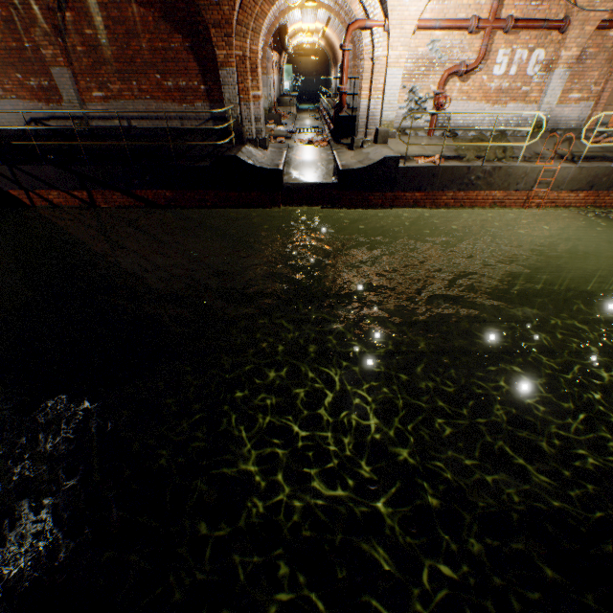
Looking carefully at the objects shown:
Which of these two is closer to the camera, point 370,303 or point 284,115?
point 370,303

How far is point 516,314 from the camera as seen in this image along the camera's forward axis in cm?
1099

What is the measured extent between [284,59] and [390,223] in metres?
24.9

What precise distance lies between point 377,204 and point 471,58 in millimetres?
5036

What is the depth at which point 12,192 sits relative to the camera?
927 cm

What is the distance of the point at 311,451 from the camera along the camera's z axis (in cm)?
757

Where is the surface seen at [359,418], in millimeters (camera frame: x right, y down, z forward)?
(1440, 3023, 8305)

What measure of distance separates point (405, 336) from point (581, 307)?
22.1 ft

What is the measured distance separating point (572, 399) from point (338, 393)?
6525 mm

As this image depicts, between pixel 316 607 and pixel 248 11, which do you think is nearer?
pixel 316 607

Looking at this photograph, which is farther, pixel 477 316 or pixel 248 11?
pixel 477 316

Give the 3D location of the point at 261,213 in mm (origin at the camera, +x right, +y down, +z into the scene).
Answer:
(-1433, -2942, 9656)

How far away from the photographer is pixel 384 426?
26.2 feet

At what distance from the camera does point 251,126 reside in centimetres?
1011

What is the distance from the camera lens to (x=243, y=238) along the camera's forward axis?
10.2 meters

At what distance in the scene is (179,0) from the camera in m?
8.39

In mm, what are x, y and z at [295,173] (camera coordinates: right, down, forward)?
(-344, -4139, 9562)

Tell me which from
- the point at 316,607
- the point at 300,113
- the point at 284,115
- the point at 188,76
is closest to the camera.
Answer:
the point at 316,607

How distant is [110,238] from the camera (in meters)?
10.1

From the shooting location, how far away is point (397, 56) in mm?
8938

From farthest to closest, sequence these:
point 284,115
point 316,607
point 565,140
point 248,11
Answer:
point 284,115, point 565,140, point 248,11, point 316,607

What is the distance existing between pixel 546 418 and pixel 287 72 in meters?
32.2

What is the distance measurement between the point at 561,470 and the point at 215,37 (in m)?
14.4
